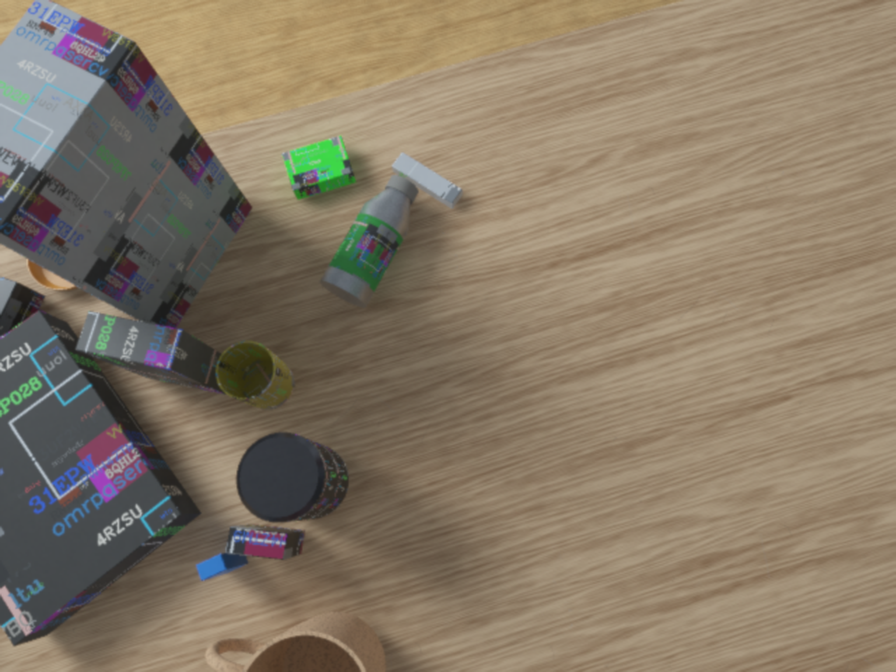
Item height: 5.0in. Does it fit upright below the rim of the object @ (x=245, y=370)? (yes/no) no
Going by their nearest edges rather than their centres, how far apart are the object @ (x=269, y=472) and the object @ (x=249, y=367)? 1.6in
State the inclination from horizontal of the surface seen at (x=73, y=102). 0°
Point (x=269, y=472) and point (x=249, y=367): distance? 6.3in
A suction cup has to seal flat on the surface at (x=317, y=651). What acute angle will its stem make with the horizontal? 90°
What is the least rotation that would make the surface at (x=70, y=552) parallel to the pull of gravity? 90°
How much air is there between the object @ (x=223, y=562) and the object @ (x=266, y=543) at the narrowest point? 0.2in
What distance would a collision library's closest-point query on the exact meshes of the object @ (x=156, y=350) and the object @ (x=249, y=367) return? 0.5in
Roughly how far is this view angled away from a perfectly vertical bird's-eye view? 13°
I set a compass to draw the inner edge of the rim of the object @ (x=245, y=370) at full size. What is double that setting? 1.8in
